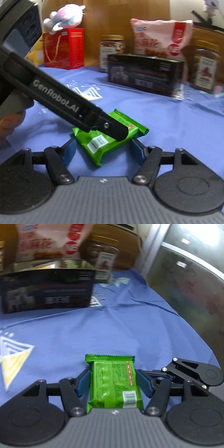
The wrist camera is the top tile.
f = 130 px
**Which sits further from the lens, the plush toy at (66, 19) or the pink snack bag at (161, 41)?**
The plush toy

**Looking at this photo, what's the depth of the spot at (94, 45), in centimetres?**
53.0 cm

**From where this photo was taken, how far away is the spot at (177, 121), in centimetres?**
19.2 cm

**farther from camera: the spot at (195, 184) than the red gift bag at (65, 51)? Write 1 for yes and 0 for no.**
0

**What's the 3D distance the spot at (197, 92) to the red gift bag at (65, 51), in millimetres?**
527 mm

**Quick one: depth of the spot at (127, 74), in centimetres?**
32.0 cm

